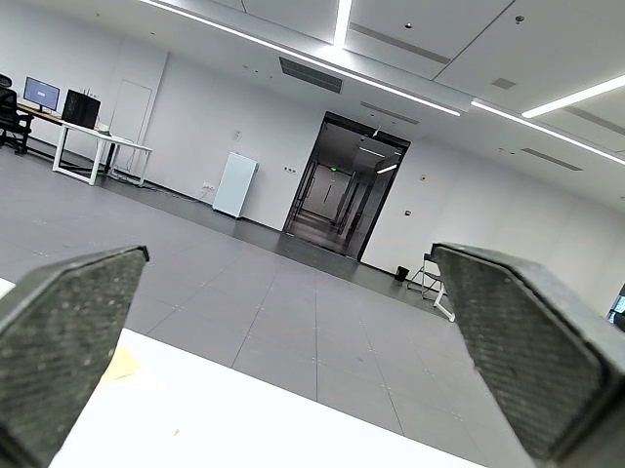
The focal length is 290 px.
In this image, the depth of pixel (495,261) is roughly 74 millimetres.
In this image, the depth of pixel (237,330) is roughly 1774 millimetres.
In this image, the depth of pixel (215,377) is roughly 432 millimetres.
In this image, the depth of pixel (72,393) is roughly 77 millimetres.
